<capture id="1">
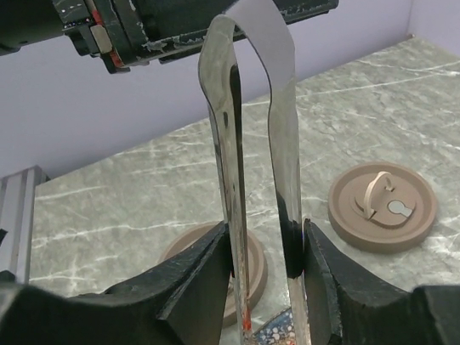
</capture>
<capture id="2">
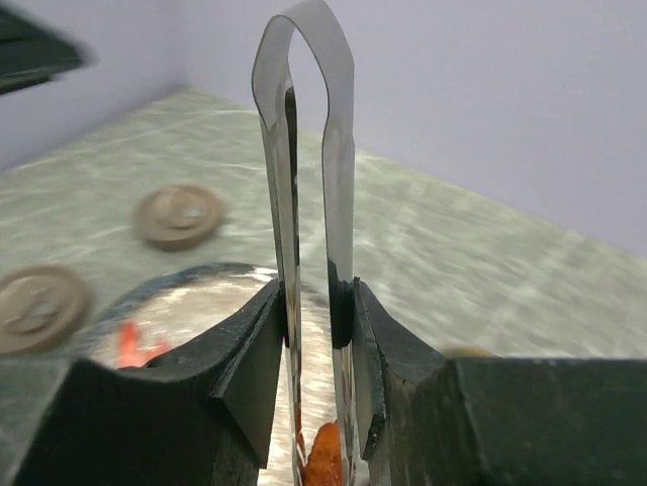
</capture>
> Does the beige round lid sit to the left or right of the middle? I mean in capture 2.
left
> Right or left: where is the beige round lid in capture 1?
right
